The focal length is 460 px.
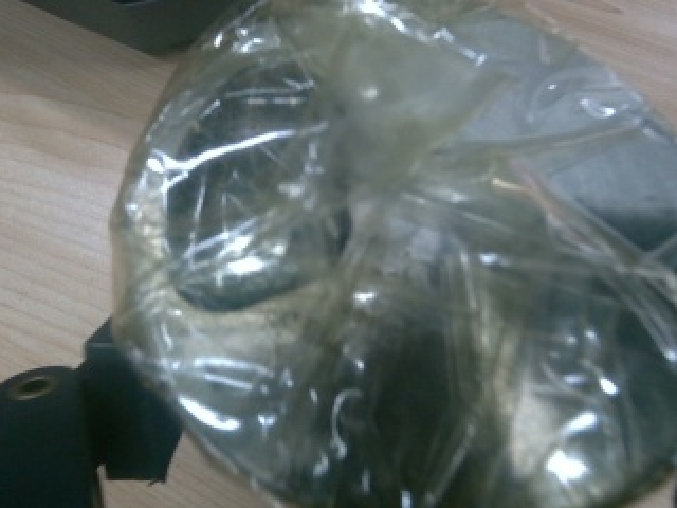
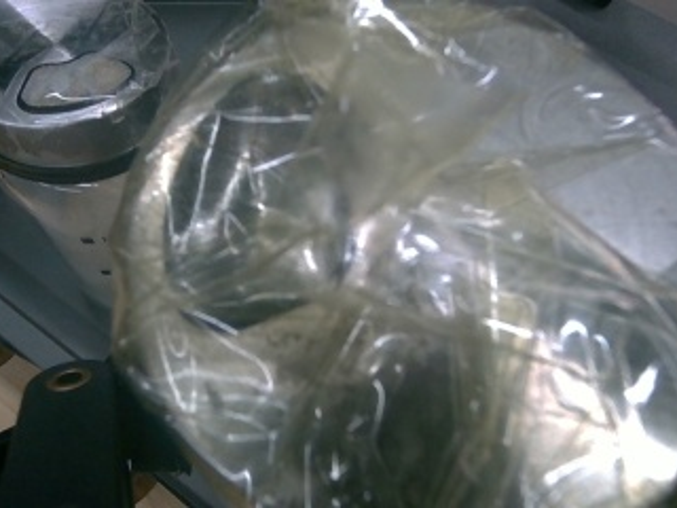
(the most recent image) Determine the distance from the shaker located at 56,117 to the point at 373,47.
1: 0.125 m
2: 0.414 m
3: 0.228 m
1: 0.125 m
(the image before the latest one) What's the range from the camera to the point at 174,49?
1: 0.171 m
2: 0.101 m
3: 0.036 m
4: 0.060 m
1: 0.171 m
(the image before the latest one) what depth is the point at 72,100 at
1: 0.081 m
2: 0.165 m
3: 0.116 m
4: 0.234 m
2: 0.165 m
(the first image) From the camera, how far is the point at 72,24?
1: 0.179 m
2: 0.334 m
1: 0.179 m
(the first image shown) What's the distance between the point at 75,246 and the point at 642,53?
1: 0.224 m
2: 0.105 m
1: 0.224 m
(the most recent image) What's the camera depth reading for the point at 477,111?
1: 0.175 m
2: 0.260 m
1: 0.175 m
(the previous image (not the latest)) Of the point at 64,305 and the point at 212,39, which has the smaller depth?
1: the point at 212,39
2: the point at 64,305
2: the point at 64,305
